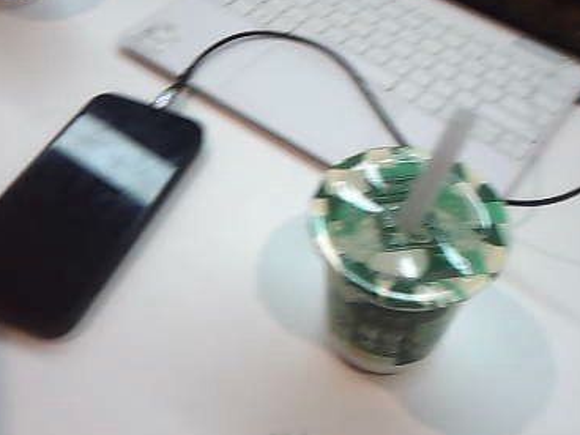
**Splitting the picture with one vertical line so the black phone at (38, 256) and the green drink cup land on different sides, which side gets the green drink cup: right or left?
[A] left
[B] right**
B

**Which side of the black phone, left or right from the camera's view, can a gripper come in from sideways with no risk of bumping the green drink cup?
[A] left
[B] right**
A

